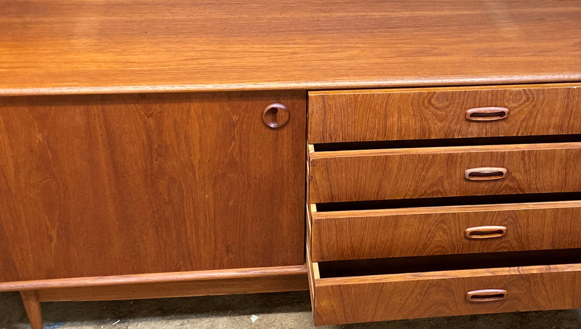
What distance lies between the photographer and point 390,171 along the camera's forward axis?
1330 millimetres

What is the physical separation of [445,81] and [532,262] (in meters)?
0.51

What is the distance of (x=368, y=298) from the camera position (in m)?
1.36

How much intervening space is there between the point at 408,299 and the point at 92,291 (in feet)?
2.35

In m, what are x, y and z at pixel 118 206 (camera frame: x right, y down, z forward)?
(-0.34, 0.08, 1.41)

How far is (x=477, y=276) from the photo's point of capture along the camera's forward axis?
1.38 m

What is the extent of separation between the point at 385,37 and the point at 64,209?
715 millimetres

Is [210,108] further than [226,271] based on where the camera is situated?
No

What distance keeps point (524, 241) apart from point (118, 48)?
0.87 m

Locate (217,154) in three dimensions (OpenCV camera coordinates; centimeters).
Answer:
(-14, -2, 136)

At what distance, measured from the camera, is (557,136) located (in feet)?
4.69

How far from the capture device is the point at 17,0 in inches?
60.1

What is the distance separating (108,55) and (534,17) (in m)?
0.87

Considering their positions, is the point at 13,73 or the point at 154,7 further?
the point at 154,7

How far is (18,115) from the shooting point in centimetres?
128

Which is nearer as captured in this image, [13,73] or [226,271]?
[13,73]

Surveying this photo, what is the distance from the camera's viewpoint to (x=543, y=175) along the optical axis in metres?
1.37

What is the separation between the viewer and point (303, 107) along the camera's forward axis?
1.31 m

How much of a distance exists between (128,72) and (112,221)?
32 centimetres

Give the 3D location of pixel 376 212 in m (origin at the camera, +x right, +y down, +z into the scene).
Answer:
(0.16, 0.09, 1.35)

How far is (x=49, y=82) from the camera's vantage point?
126 centimetres
